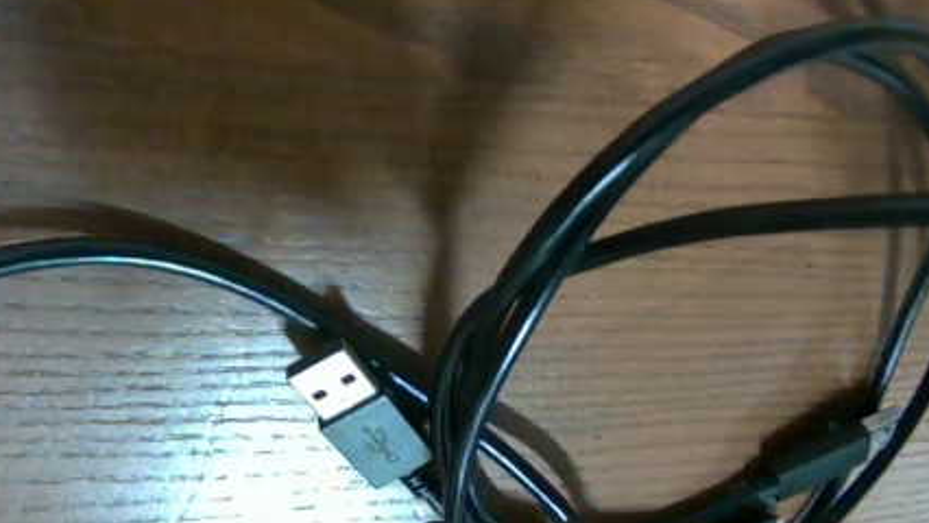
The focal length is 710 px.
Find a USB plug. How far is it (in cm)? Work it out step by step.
Pixel: (363, 423)
Edge pixels: (311, 355), (402, 476)
Apparent size = sqrt((402 - 311)**2 + (476 - 355)**2) = 151 px
Real size ~ 3.1 cm
Distance from the camera = focal length * real size / apparent size = 710 * 3.1 / 151 = 14.6 cm
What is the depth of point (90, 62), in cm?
10.9
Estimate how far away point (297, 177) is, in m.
0.125
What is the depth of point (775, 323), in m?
0.176
